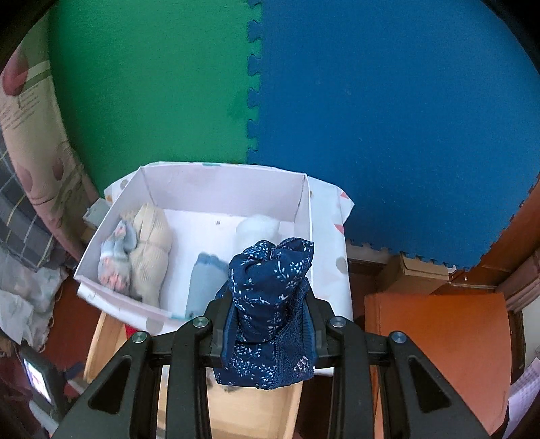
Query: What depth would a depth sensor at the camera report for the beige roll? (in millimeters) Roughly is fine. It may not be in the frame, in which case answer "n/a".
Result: 262 mm
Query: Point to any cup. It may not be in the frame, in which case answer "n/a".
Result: n/a
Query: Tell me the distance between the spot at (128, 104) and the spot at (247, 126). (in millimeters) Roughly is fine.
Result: 339 mm
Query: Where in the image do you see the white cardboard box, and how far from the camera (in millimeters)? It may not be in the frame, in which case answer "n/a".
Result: (223, 182), 330 mm
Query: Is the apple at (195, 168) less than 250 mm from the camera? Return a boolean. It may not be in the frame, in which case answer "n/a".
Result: n/a
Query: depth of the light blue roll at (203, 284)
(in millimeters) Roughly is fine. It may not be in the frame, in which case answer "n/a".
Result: 249 mm
